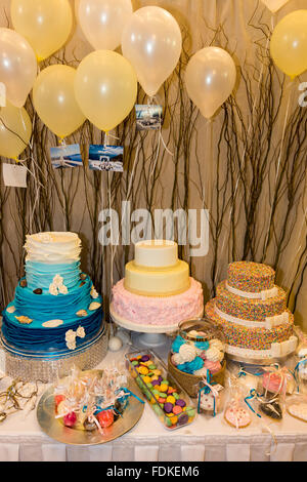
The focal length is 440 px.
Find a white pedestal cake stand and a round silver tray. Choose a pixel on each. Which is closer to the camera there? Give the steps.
White pedestal cake stand: at (147, 332), depth ≈ 161.0 cm
Round silver tray: at (84, 435), depth ≈ 128.0 cm
Depths: 128.0 < 161.0
Closer: round silver tray
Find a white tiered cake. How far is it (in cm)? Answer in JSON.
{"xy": [157, 289], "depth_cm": 159.0}
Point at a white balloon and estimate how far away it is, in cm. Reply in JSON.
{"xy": [152, 46], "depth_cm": 139.7}
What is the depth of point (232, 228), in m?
1.97
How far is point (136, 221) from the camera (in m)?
1.95
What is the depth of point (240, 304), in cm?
155.5
